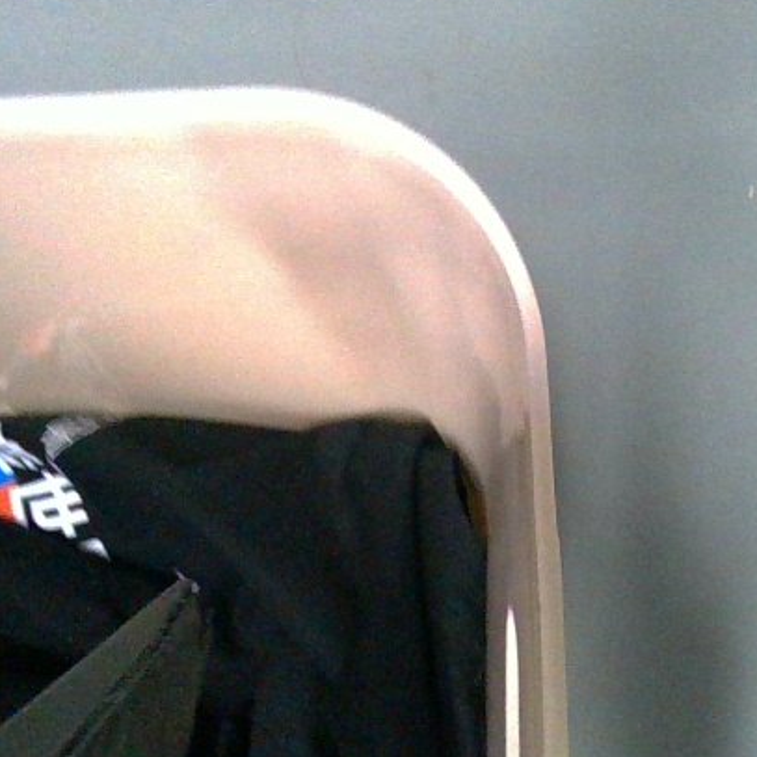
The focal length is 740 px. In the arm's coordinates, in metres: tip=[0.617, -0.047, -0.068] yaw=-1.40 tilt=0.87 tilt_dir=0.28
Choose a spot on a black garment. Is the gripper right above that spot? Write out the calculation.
Black garment: at (326, 540)
Where the gripper would land: (490, 649)
Offset right in the image ≈ -0.056 m
Offset up in the image ≈ 0.036 m
Image right, in the arm's axes = (cos(yaw), sin(yaw)) = (cos(-1.40), sin(-1.40)) = (0.170, -0.985)
Image up, in the arm's axes = (-sin(yaw), cos(yaw)) = (0.985, 0.170)
Move = offset right · image right + offset up · image up = -0.056 · (0.170, -0.985) + 0.036 · (0.985, 0.170) = (0.026, 0.061) m
Target = tip + move = (0.617, -0.047) + (0.026, 0.061) = (0.643, 0.014) m
Distance to move = √(0.026² + 0.061²) = 0.066 m
Lined up (within 0.02 m)? 0.066 ≥ 0.02, so no
